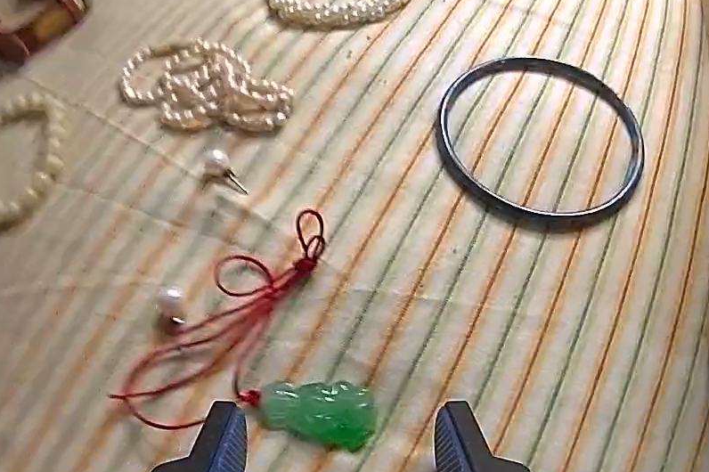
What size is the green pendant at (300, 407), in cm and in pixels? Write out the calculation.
True size ≈ 3.0 cm
Opposite edges: (260, 400), (376, 421)
Size in the image = sqrt((376 - 260)^2 + (421 - 400)^2) = 118 px
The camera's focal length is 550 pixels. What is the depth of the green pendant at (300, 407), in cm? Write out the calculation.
Distance = focal length * true size / size in the image = 550 * 3.0 / 118 = 14.0 cm
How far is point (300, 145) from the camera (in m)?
0.172
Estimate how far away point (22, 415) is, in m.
0.141
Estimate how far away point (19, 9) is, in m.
0.230
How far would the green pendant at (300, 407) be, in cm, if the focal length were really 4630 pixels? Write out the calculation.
Distance = focal length * true size / size in the image = 4630 * 3.0 / 118 = 117.7 cm
